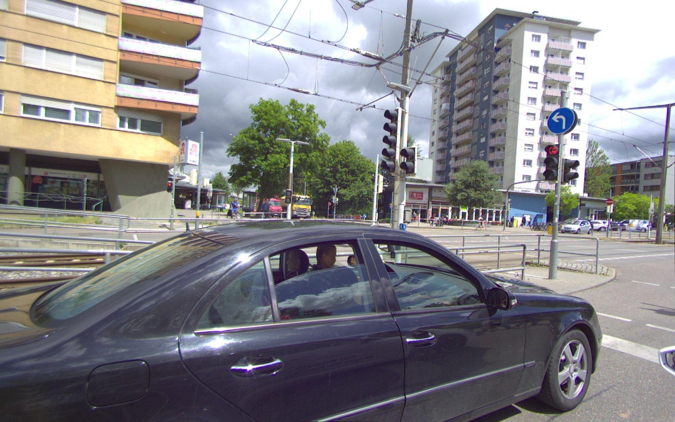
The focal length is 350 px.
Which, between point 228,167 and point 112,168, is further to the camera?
point 228,167

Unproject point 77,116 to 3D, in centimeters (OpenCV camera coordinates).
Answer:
(-1606, -568, 2119)

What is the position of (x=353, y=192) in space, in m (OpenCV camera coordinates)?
(2.26, -3.39, 59.57)

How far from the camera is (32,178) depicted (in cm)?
2303

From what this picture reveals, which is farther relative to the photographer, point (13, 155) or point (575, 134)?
point (575, 134)

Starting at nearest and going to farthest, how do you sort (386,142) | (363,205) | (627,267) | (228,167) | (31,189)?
(386,142) < (627,267) < (31,189) < (228,167) < (363,205)

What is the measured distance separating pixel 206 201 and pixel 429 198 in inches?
1401

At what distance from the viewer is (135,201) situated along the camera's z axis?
23.3 metres

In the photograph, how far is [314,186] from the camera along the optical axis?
67764 mm

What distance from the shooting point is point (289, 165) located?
2850 centimetres

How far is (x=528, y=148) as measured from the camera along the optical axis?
64.2 metres

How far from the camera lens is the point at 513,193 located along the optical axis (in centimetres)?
6007

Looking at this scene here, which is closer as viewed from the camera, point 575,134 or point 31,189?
point 31,189

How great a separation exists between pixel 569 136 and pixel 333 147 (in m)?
44.7

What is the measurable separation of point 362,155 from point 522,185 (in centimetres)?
3003

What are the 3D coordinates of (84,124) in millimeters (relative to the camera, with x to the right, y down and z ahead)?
(-15533, -5186, 21048)

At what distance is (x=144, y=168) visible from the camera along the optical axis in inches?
933

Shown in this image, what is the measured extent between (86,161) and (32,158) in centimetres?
293

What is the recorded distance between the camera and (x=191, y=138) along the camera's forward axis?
22953 mm

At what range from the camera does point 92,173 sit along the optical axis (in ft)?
80.8

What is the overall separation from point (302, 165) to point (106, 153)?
586 inches

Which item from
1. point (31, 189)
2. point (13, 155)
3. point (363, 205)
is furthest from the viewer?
point (363, 205)

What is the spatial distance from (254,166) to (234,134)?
303 cm
